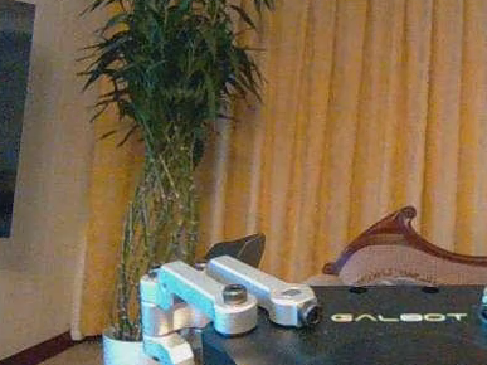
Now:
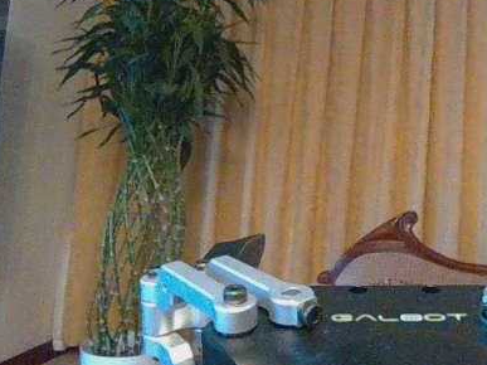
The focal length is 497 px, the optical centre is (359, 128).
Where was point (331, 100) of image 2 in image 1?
[334, 101]
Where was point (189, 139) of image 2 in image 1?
[202, 139]
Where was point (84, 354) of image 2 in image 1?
[107, 339]
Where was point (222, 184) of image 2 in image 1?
[230, 182]
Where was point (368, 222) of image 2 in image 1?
[369, 216]
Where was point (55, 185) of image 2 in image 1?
[73, 183]
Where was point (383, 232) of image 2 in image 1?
[383, 226]
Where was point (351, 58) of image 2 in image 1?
[353, 62]
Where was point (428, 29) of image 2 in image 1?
[426, 34]
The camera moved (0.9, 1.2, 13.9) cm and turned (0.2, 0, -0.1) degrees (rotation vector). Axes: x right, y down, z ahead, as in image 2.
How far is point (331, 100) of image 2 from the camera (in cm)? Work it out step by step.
In image 1: (334, 101)
Lens distortion: small
Without the rotation = (334, 101) rotated by (-0.2, 0, 0.1) degrees = (334, 103)
Disparity in x = 334 - 331 = 3 px, too small to triangulate
Depth by eye ~ 255.7 cm
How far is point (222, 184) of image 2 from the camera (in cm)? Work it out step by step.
In image 1: (230, 182)
Lens distortion: small
Without the rotation = (230, 182) rotated by (-0.2, 0, 0.1) degrees = (230, 184)
Disparity in x = 230 - 222 = 8 px, too small to triangulate
Depth by eye ~ 256.1 cm
